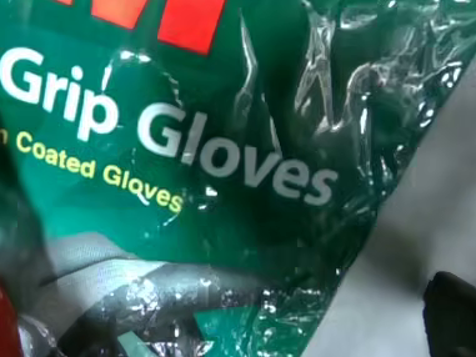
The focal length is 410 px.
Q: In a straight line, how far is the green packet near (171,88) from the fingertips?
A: 4.9 centimetres.
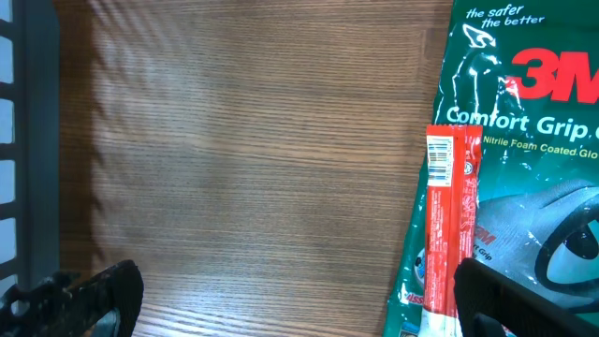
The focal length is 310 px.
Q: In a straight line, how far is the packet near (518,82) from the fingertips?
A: 17.9 centimetres.
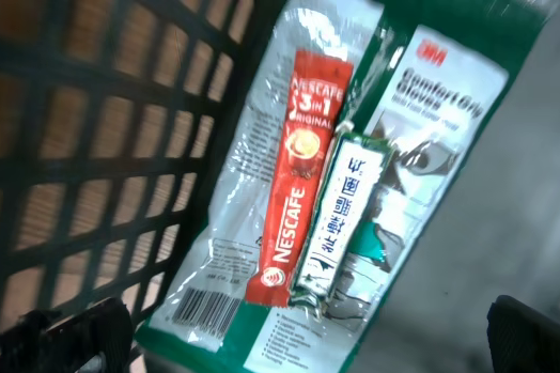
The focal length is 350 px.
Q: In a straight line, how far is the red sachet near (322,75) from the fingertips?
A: 14.2 centimetres.
